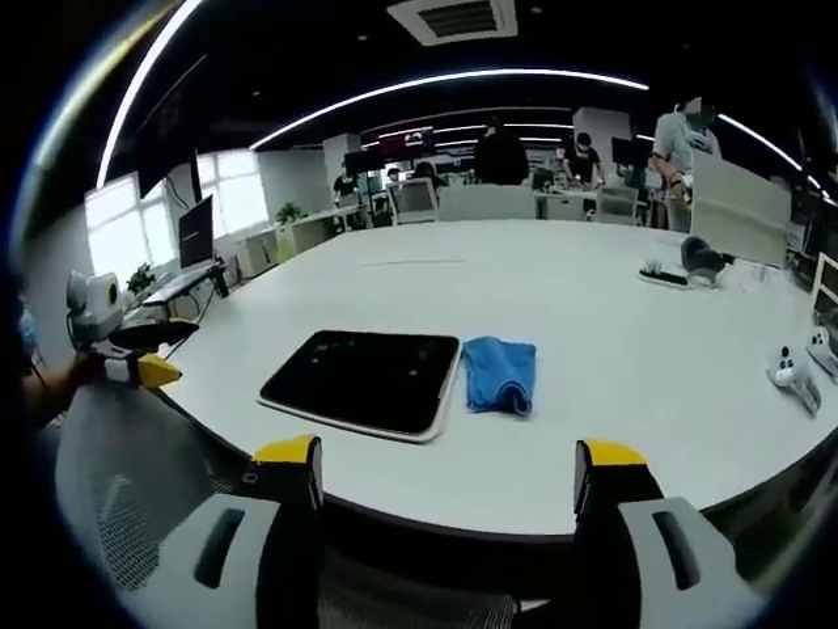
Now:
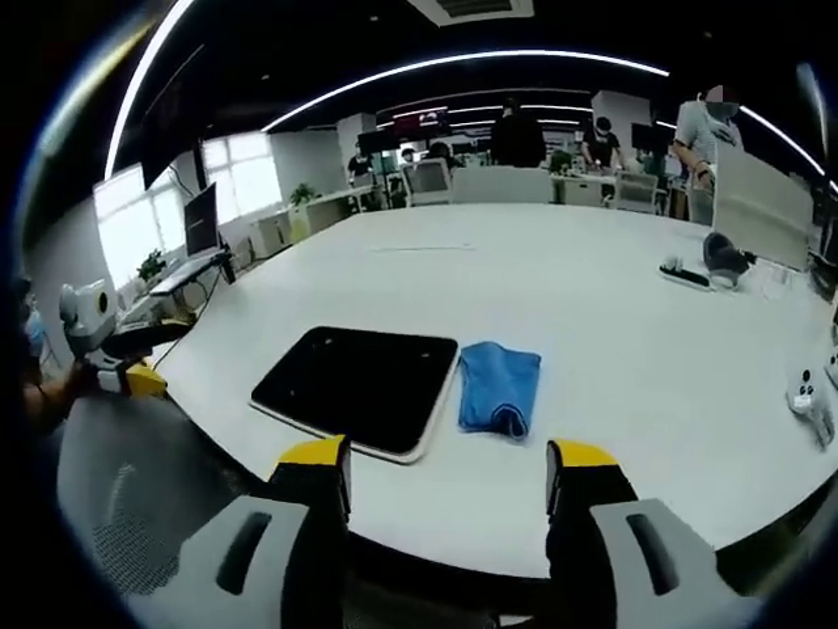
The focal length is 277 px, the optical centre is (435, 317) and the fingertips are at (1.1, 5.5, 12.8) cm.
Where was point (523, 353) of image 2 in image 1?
[519, 344]
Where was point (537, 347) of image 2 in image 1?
[532, 339]
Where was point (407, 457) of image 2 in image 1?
[422, 437]
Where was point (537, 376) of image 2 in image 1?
[534, 364]
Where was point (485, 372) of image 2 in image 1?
[487, 362]
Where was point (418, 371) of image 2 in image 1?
[423, 365]
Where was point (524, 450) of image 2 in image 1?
[530, 424]
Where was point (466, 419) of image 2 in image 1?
[475, 401]
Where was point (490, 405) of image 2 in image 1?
[495, 386]
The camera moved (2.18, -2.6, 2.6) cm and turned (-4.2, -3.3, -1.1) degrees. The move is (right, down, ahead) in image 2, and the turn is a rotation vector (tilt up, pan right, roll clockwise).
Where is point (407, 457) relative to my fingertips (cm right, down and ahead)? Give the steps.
Same point in image 1: (422, 437)
Lens distortion: too large to triangulate
Depth ≈ 19.5 cm
Right of the camera ≈ -2.1 cm
Down from the camera ≈ 10.9 cm
Offset = (right, down, depth) − fingertips = (-2.1, 10.9, 19.5) − (1.1, 5.5, 12.8) = (-3.2, 5.4, 6.7) cm
Is that point where the fingertips would close? no
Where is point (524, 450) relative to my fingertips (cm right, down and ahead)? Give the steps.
Same point in image 1: (530, 424)
Lens distortion: too large to triangulate
Depth ≈ 19.2 cm
Right of the camera ≈ 7.0 cm
Down from the camera ≈ 10.4 cm
Offset = (right, down, depth) − fingertips = (7.0, 10.4, 19.2) − (1.1, 5.5, 12.8) = (5.9, 4.9, 6.4) cm
Is that point where the fingertips would close? no
